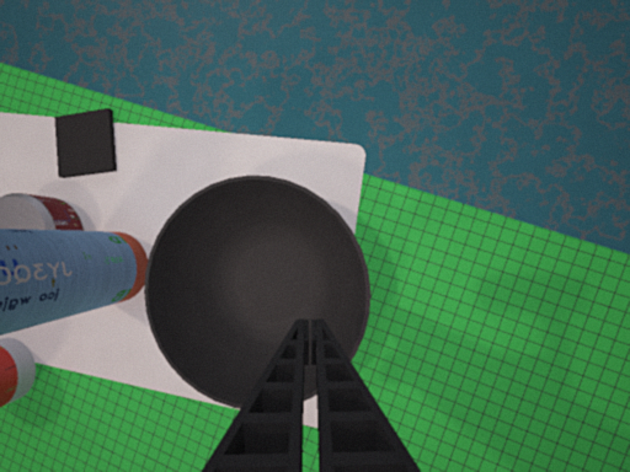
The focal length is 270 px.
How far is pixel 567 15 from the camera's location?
96.5 cm

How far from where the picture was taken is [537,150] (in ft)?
3.20

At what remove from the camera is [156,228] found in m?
0.26

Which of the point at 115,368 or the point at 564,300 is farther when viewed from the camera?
the point at 115,368

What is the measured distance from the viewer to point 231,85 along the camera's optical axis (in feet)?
3.71

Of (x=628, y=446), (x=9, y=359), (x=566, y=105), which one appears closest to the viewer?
(x=628, y=446)

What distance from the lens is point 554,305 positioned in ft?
0.71

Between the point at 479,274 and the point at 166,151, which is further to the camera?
the point at 166,151

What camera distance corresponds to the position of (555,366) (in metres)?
0.22

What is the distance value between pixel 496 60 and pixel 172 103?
1.28 metres

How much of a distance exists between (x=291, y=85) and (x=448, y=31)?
618mm

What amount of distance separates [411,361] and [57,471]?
37.0cm

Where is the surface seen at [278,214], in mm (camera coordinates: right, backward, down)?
(-30, -230, -18)

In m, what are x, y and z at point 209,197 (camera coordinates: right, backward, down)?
(-0.080, -0.207, -0.029)

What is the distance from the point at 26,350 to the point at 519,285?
0.47 meters

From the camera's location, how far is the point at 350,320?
0.20 metres

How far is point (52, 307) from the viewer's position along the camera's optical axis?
185 mm
